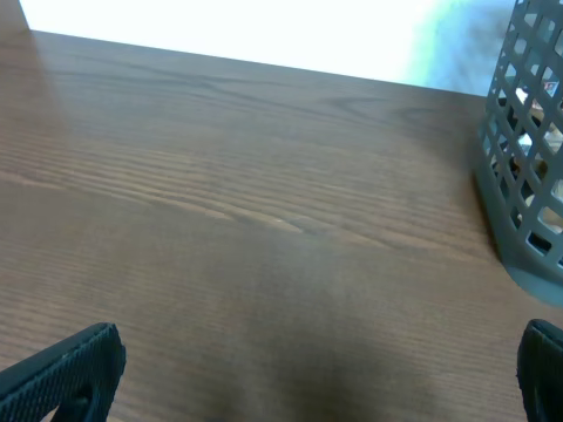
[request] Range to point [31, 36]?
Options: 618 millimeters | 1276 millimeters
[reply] 618 millimeters
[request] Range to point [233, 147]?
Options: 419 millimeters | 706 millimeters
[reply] 419 millimeters
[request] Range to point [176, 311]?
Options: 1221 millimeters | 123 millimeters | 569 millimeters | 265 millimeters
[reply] 265 millimeters
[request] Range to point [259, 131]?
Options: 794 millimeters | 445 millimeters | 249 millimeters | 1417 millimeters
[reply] 445 millimeters
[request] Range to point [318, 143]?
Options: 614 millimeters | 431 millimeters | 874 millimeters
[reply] 431 millimeters
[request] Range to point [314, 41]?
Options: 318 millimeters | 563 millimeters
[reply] 563 millimeters
